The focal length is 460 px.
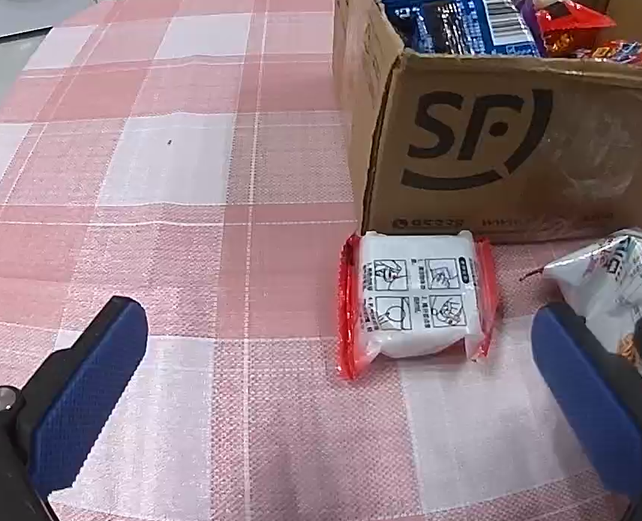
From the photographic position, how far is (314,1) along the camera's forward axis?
1.318 ft

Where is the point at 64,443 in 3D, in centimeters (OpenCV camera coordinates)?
(-4.8, 3.8, 7.4)

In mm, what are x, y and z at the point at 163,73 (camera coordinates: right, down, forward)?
(-125, -140, 322)

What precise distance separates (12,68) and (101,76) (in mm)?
1339

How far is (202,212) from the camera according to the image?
243 mm

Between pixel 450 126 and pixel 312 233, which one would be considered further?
pixel 312 233

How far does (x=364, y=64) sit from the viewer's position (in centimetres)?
19.4

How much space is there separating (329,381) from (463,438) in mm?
61

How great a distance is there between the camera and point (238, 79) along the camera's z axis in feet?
1.043

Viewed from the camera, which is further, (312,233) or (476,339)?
(312,233)

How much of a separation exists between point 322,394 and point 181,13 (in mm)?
378

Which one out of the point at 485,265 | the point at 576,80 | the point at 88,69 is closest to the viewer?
the point at 576,80

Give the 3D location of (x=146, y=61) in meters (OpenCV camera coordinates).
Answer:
(-0.145, -0.156, 0.333)

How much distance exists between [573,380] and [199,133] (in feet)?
0.847

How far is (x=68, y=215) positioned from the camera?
0.238 m

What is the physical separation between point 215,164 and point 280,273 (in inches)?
3.41

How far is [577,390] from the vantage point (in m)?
0.085

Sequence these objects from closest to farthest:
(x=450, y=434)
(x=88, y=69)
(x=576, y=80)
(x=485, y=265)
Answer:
(x=576, y=80) < (x=450, y=434) < (x=485, y=265) < (x=88, y=69)

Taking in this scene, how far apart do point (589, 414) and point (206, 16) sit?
430 mm

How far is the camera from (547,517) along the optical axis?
152 millimetres

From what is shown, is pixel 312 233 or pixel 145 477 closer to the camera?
pixel 145 477

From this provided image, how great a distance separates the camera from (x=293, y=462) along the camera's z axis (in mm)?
171

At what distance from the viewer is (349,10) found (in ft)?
0.733
